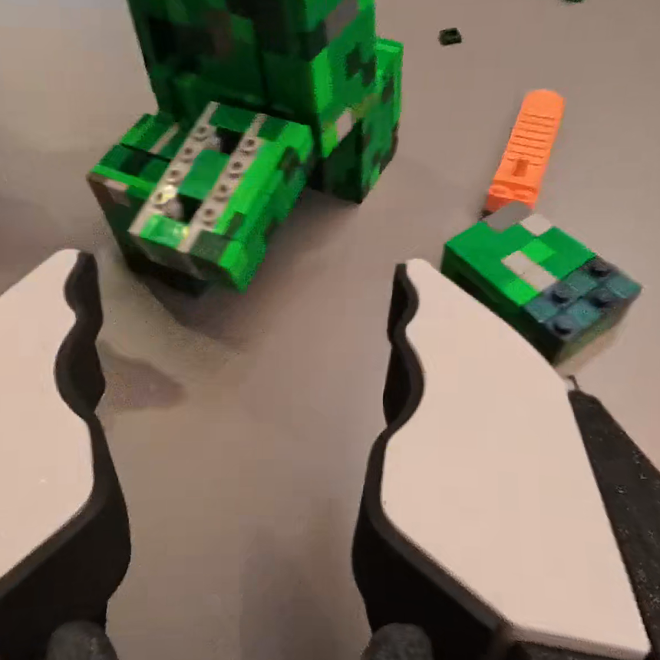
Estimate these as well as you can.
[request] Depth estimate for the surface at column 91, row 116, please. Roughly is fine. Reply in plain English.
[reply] It's about 0.28m away.
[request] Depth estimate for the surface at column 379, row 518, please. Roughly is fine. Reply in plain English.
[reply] It's about 0.07m away.
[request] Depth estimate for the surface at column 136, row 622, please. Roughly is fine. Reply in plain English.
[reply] It's about 0.16m away.
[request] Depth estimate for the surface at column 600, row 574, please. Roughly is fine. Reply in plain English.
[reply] It's about 0.07m away.
